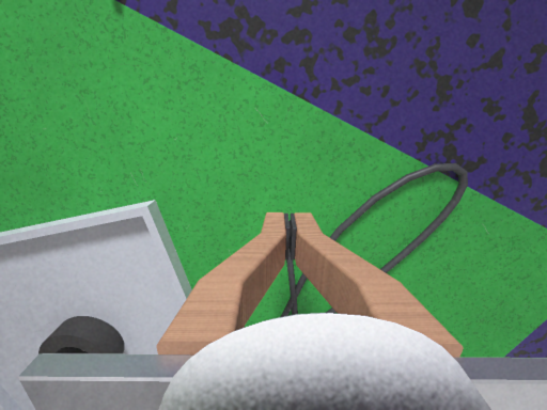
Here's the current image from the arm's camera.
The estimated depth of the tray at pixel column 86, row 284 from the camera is 7.8 inches.
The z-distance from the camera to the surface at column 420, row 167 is 6.4 inches.
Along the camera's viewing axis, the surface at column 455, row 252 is 7.3 inches out.
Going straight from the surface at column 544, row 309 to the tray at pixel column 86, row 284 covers 14.3 inches.
